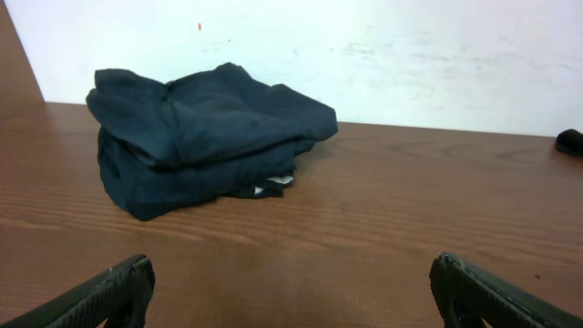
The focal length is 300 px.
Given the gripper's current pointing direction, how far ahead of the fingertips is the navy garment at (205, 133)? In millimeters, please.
207 mm
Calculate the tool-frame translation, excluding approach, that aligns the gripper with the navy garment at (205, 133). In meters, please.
Left: 0.087 m / down: 0.030 m
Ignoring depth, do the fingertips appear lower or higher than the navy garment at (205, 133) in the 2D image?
Lower
